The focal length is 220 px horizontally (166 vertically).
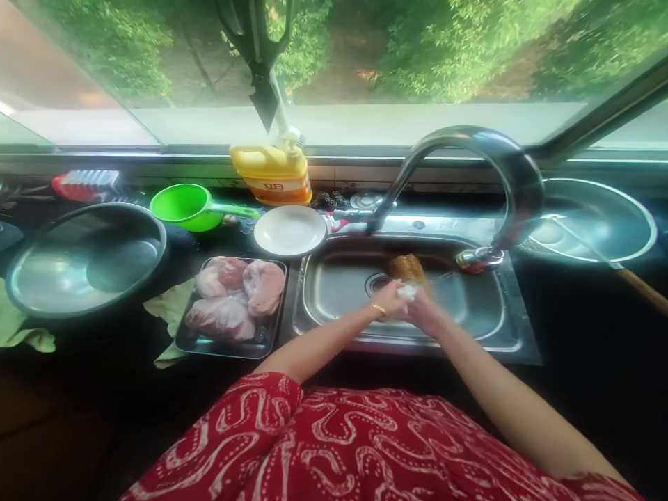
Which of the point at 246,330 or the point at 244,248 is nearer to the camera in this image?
the point at 246,330

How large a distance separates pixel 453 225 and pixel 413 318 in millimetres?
315

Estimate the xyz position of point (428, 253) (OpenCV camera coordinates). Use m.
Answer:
(0.288, 0.010, 0.708)

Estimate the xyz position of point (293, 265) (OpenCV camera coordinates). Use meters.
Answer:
(-0.102, 0.048, 0.539)

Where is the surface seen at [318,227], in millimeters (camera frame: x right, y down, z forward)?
(-39, -72, 515)

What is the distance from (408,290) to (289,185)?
409 millimetres

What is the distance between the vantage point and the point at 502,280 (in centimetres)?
53.1

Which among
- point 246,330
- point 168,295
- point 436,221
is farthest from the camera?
point 436,221

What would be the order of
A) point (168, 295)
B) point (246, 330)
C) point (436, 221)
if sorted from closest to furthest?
point (246, 330)
point (168, 295)
point (436, 221)

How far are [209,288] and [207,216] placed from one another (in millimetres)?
224

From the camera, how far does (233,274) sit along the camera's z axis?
466mm

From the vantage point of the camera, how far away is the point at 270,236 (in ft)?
1.626

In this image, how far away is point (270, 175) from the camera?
0.445 metres

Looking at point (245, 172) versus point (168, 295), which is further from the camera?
point (168, 295)

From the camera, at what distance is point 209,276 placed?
0.447m

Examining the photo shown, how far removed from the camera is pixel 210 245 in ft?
1.863

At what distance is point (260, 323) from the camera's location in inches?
18.55

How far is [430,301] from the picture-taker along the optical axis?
456 mm

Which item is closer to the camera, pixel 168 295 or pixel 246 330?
pixel 246 330

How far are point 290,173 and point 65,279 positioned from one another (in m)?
0.638

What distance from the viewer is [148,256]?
56.4cm

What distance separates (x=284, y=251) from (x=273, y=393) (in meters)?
0.337

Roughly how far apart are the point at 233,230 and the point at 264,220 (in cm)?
13.1
